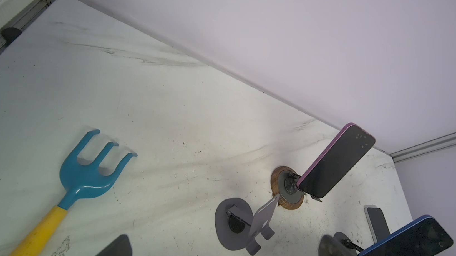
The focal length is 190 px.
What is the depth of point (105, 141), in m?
0.301
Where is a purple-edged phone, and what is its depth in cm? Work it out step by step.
Pixel: (352, 143)
Endpoints: (308, 193), (363, 130)
Size in pixels = √((363 - 308)² + (193 - 130)²) = 84 px
True size ≈ 14.5 cm
Distance from the camera = focal length · true size / size in pixels = 190 · 14.5 / 84 = 32.8 cm
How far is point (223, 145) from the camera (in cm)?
40.2
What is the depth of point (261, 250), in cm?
34.8
